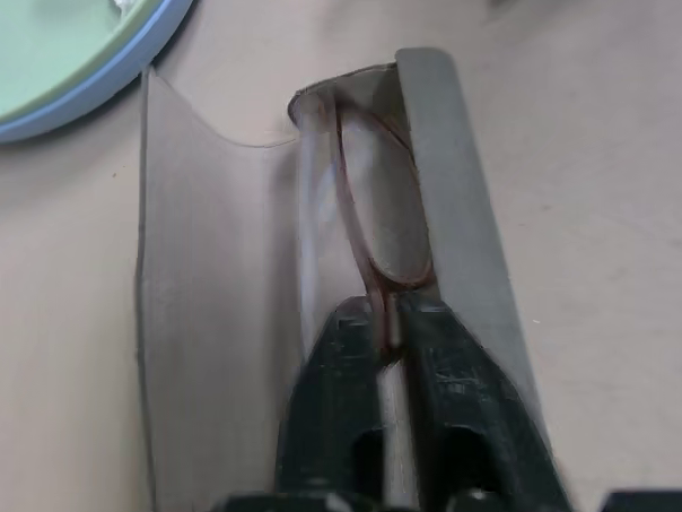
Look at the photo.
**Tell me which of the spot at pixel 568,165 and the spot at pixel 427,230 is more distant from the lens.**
The spot at pixel 568,165.

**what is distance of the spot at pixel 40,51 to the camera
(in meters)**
0.202 metres.

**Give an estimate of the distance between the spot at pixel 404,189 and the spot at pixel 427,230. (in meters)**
0.023 metres.

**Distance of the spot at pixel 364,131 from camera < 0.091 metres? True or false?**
False.

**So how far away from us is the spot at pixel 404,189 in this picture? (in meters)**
0.140 metres.

